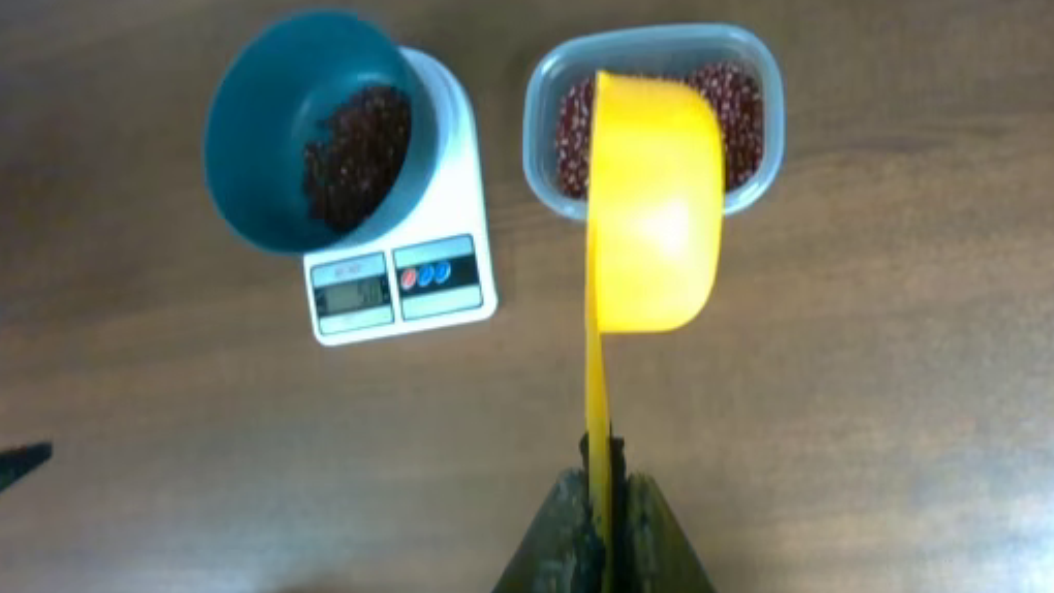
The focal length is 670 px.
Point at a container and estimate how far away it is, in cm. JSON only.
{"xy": [666, 50], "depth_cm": 42.7}
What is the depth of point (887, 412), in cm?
42.1
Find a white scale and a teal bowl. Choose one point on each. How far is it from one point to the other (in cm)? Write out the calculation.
White scale: at (399, 284), depth ≈ 50.4 cm
Teal bowl: at (321, 54), depth ≈ 48.7 cm
Offset in the image plane ≈ 17.6 cm
Depth offset = 50.4 - 48.7 = 1.7 cm
Distance = sqrt(offset in the image plane^2 + depth offset^2) = sqrt(17.6^2 + 1.7^2) = 17.7 cm
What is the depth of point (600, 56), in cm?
43.3
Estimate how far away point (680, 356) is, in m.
0.461
